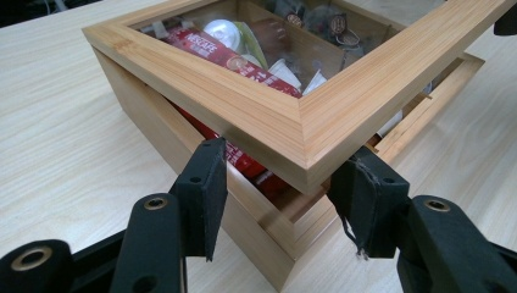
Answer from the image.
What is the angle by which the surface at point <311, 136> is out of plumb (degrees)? 83°
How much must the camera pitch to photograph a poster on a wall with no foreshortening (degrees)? 51°
